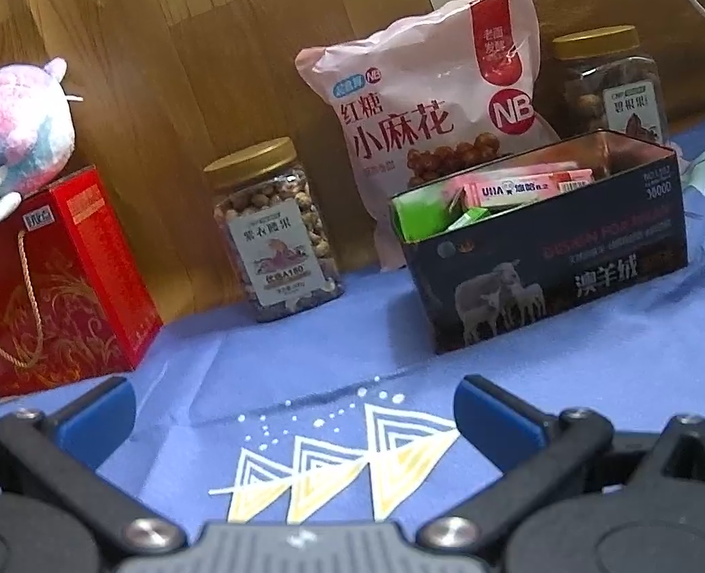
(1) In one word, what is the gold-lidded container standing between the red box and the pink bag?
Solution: Jar
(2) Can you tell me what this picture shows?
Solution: A gripper faces a blue cloth with a red gift box, a plush toy, two gold-lidded jars, a pink snack bag and a dark box of packaged items set against a wooden backdrop.
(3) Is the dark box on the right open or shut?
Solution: Open at the top
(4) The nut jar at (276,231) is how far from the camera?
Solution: 452 mm
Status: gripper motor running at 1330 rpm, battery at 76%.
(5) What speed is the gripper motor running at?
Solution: 1330 rpm
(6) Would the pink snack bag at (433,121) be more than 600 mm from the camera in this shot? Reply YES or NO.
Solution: NO
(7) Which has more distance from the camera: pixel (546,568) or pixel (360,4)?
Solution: pixel (360,4)
